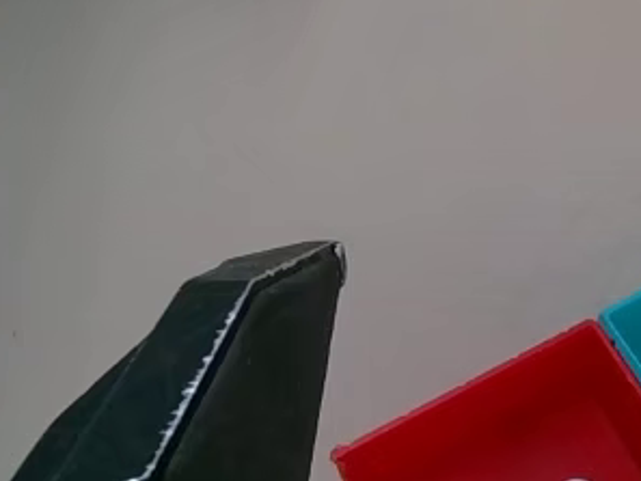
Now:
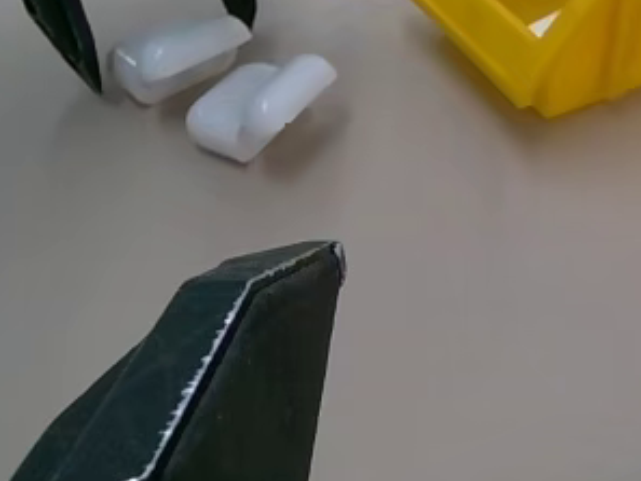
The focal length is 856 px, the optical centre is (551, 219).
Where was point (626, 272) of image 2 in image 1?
[634, 21]
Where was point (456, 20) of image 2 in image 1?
out of view
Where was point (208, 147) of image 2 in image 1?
out of view
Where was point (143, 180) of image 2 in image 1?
out of view
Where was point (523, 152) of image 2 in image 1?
out of view
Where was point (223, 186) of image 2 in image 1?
out of view
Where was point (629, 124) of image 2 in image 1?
out of view
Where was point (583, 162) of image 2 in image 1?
out of view
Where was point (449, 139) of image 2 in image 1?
out of view
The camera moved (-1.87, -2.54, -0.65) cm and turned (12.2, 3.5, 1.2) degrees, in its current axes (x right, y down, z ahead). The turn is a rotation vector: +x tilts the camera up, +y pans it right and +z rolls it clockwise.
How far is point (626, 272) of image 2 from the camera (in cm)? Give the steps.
Same point in image 1: (634, 21)
Lens distortion: small
Corrected for the turn = (634, 21) rotated by (-12.2, -3.5, -1.2) degrees = (578, 206)
Shift in y = 206 - 272 = -66 px
Pixels from centre = 206 - 219 = -13 px
Depth = (focal length · move down - pixels from centre · move ahead) / shift = (856 · (-2.54) - (-13) · (-0.65)) / (-66) = (-2174.24 - 8.45) / (-66) = -2182.69 / (-66) = 33.1 cm
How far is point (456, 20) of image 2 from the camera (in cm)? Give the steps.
Same point in image 1: out of view, so can't triangulate
Estimated depth ≈ 37.9 cm
